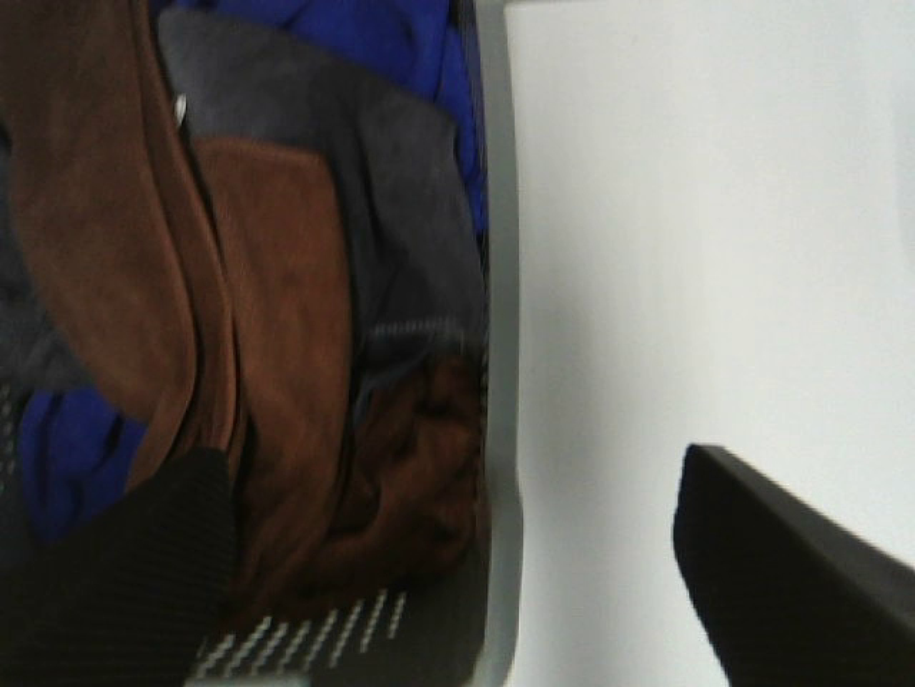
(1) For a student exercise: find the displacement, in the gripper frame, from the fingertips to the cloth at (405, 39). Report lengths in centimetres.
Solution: 2.2 cm left / 7.4 cm up / 30.2 cm forward
